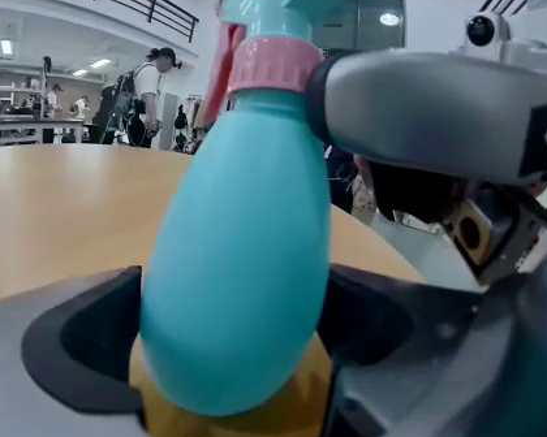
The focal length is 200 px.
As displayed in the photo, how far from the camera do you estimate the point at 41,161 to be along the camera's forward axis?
0.708 feet

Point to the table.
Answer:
(76, 194)

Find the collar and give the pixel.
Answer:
(268,64)

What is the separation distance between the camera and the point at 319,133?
5.9 cm

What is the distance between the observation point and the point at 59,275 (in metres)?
0.091

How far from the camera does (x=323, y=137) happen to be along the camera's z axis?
0.194 feet
